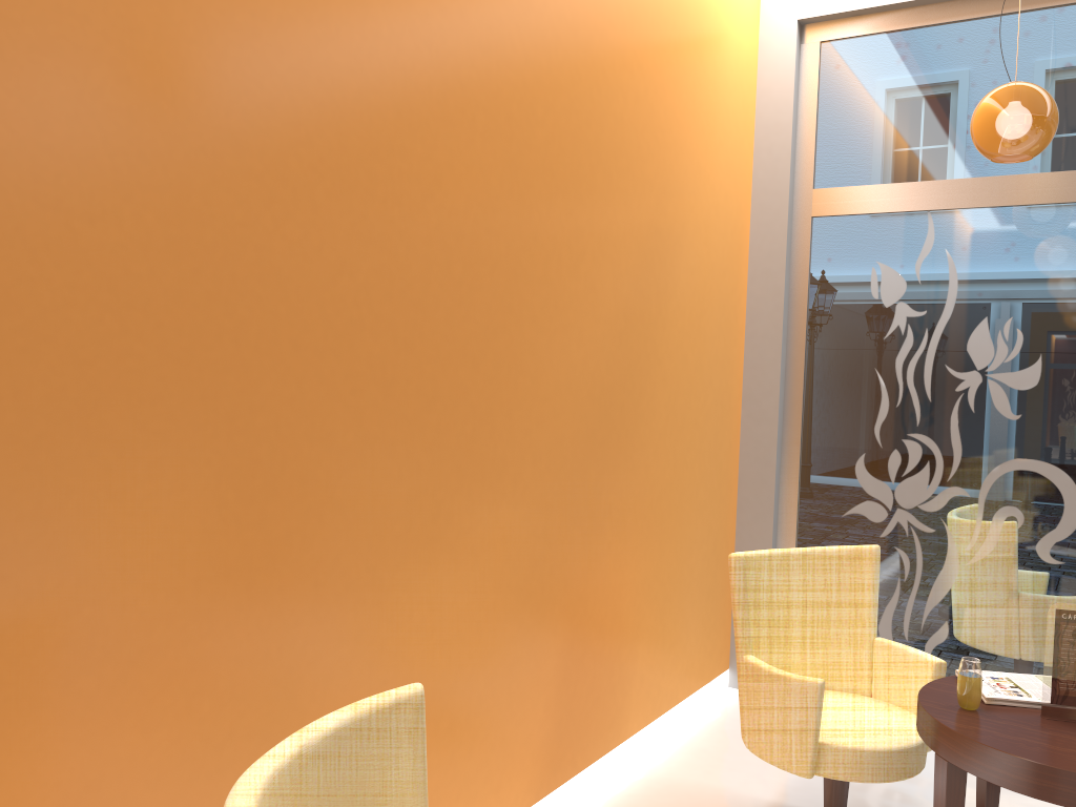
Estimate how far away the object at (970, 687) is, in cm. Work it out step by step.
Edges: (968, 656), (968, 710)
Actual size ~ 15.9 cm
Apparent size = 710 - 656 = 54 px
Focal length ~ 930 px
Distance from the camera = focal length * actual size / apparent size = 930 * 15.9 / 54 = 273.8 cm
